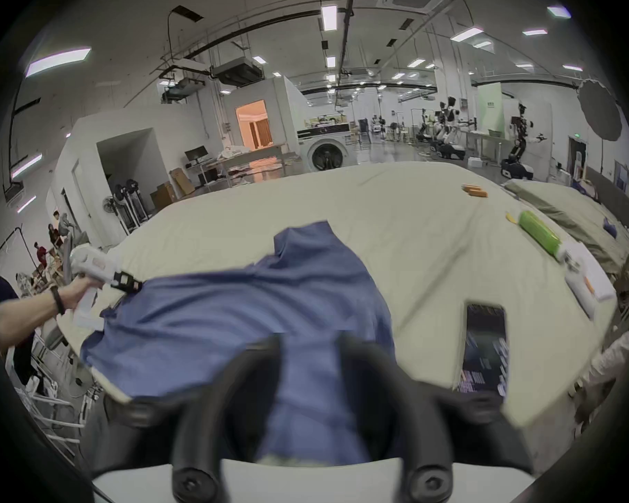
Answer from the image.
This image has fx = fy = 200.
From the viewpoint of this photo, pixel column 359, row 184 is 29in away.
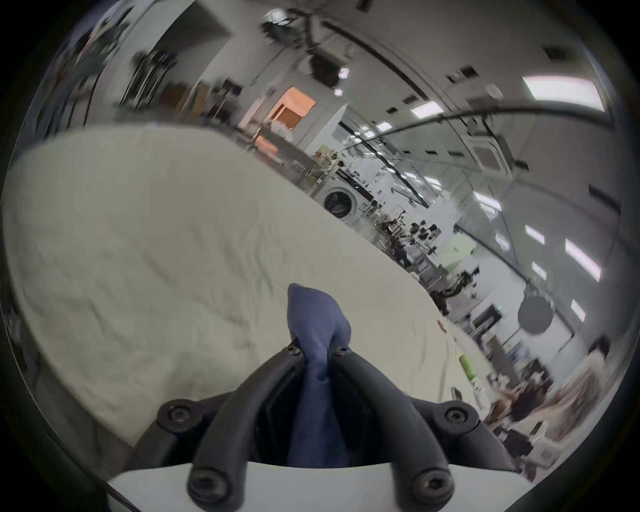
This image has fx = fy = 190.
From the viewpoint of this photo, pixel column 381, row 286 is 30in away.
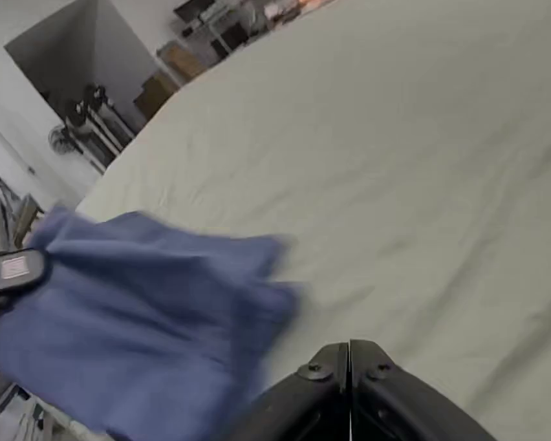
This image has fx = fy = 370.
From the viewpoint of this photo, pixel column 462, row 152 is 9in away.
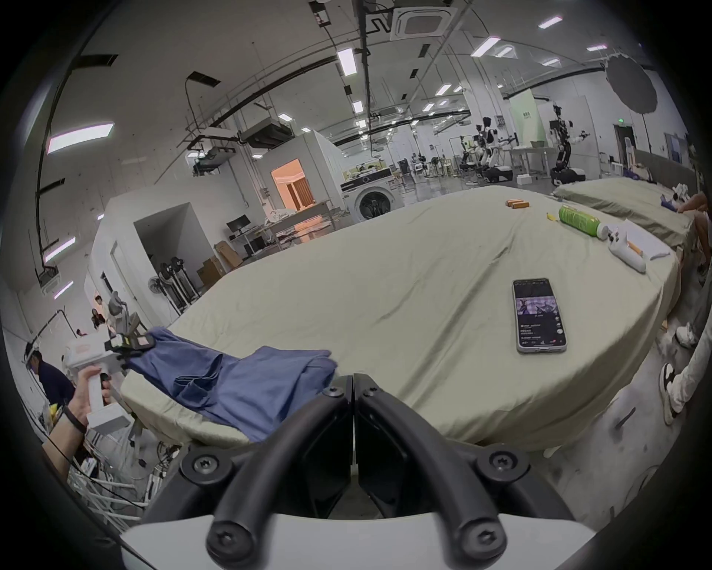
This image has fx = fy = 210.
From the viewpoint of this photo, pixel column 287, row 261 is 41in away.
